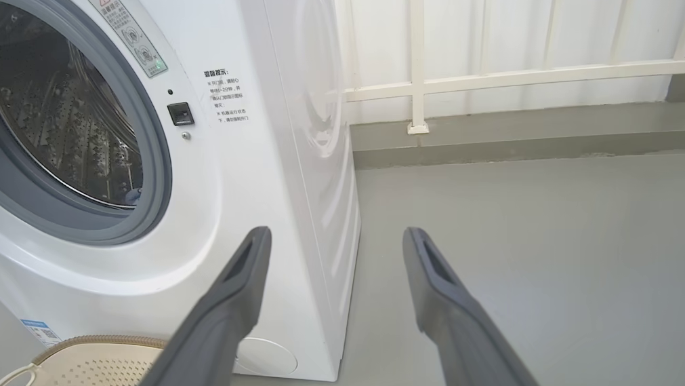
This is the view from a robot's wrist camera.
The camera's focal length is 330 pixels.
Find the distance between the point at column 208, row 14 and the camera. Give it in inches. Around 9.4 in.
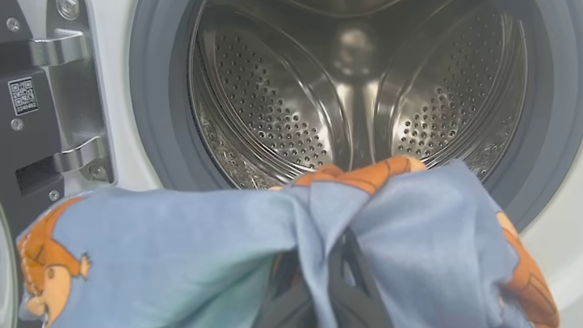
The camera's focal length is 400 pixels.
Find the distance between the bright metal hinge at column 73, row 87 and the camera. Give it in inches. Around 10.9 in.
